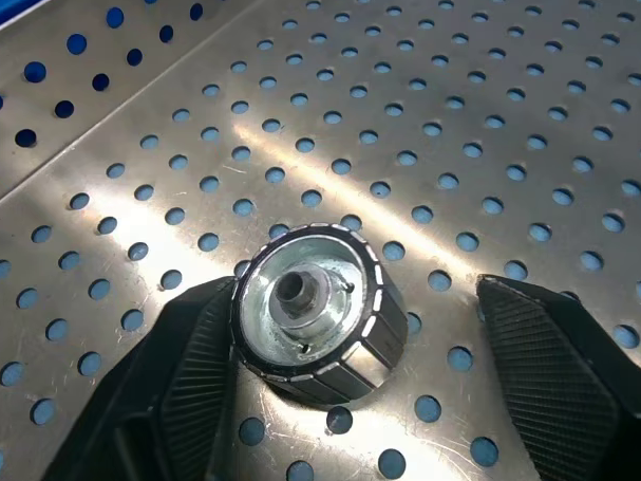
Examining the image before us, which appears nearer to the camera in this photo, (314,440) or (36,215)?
(314,440)

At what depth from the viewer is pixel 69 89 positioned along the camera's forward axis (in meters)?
0.139

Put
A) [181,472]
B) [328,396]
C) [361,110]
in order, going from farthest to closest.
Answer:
[361,110], [328,396], [181,472]

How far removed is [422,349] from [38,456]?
0.097 meters

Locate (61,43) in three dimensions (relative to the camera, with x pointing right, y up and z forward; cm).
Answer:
(-8.4, 6.4, 13.2)

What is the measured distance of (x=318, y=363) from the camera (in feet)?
0.281

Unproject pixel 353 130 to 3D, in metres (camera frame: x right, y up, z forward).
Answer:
(0.011, 0.038, 0.146)

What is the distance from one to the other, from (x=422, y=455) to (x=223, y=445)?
1.82 inches

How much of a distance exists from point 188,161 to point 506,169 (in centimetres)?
10.6

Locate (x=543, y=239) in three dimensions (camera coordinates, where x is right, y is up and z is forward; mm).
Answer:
(65, 0, 121)

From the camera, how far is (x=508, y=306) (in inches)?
3.52

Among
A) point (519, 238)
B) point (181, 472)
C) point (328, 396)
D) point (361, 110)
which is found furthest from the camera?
point (361, 110)

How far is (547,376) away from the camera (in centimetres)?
7.4

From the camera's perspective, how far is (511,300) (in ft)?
0.287

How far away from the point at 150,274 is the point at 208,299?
42 mm

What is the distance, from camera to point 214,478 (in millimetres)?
93

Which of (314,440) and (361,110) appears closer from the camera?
(314,440)

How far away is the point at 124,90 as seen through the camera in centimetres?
15.6

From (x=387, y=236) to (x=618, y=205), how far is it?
0.070 m

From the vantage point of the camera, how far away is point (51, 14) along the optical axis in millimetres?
126

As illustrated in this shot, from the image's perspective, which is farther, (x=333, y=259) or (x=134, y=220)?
(x=134, y=220)

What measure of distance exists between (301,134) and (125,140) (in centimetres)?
6.5

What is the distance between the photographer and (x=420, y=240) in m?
0.123
